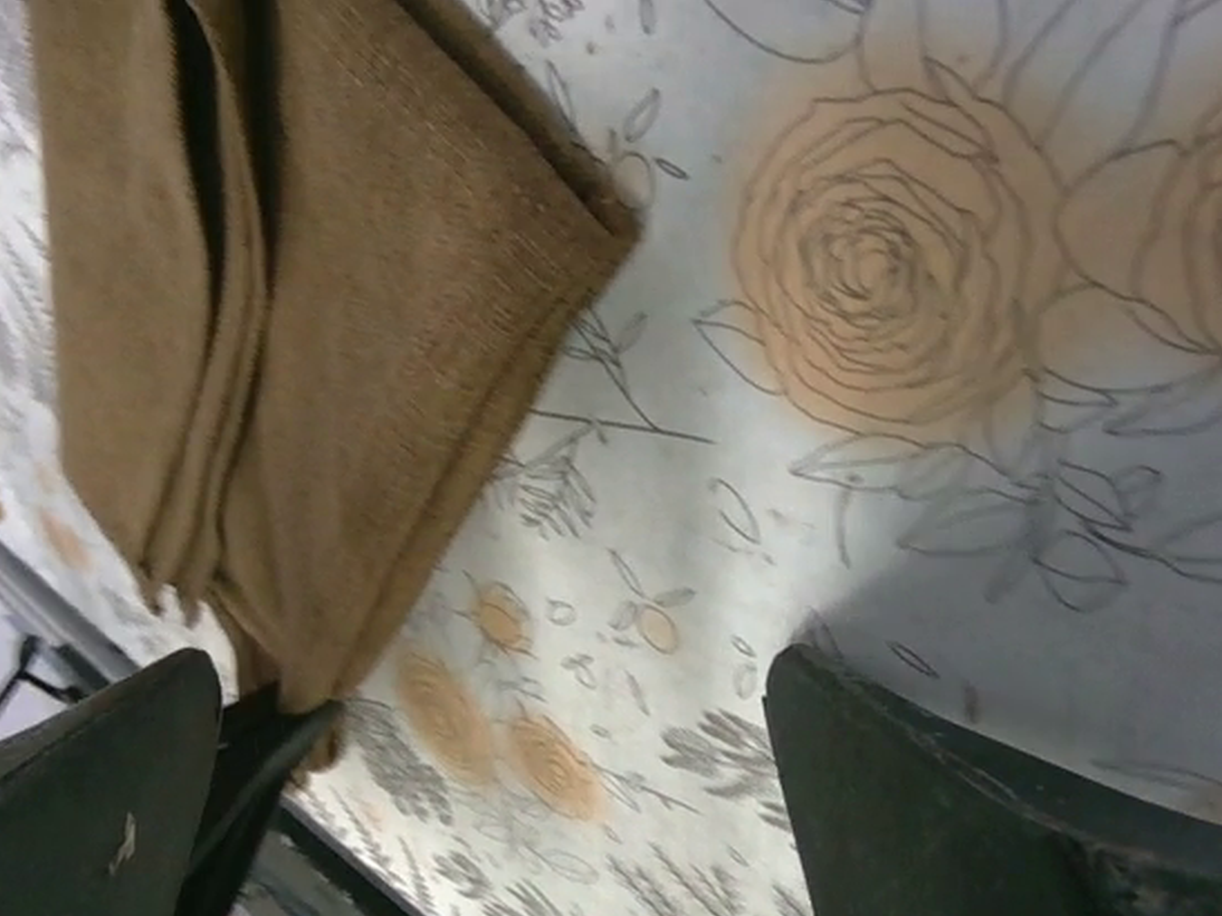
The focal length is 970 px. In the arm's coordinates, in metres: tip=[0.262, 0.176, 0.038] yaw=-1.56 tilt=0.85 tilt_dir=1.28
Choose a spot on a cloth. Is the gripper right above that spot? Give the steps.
Cloth: at (340, 226)
Going straight down, the gripper lands at: (640, 569)
Gap right in the picture ≈ -0.069 m
Gap up in the picture ≈ 0.045 m
Picture right, in the arm's axes = (cos(yaw), sin(yaw)) = (cos(-1.56), sin(-1.56)) = (0.011, -1.000)
Picture up, in the arm's axes = (-sin(yaw), cos(yaw)) = (1.000, 0.011)
Move = gap right * picture right + gap up * picture up = -0.069 * (0.011, -1.000) + 0.045 * (1.000, 0.011) = (0.044, 0.069) m
Target = tip + move = (0.262, 0.176) + (0.044, 0.069) = (0.306, 0.245) m
Length of the move = sqrt(0.044^2 + 0.069^2) = 0.082 m
Lined up (within 0.02 m)? 0.082 >= 0.02, so no
